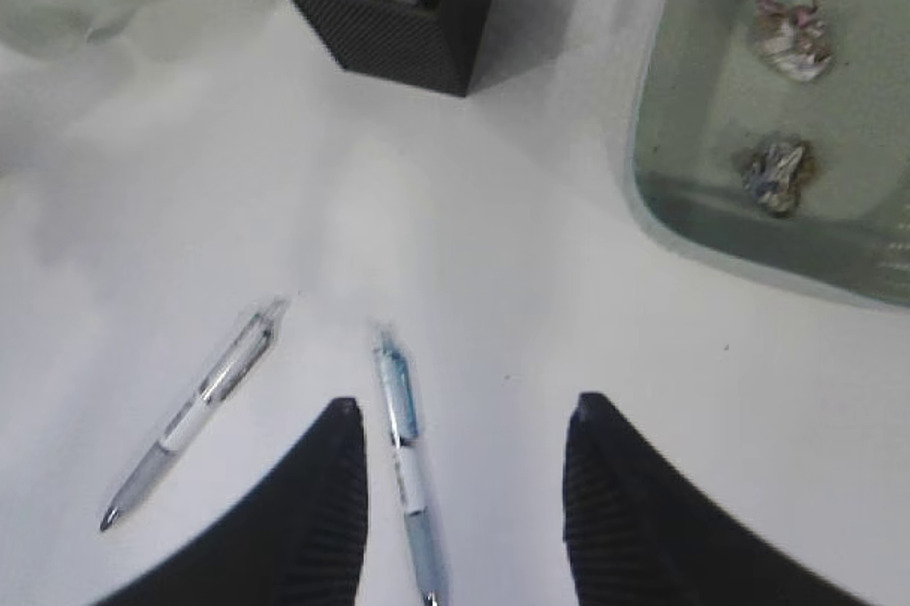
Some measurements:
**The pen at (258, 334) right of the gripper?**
Nope.

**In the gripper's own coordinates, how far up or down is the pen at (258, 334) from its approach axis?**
Down: 12.3 centimeters.

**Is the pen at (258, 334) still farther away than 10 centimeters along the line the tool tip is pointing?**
Yep.

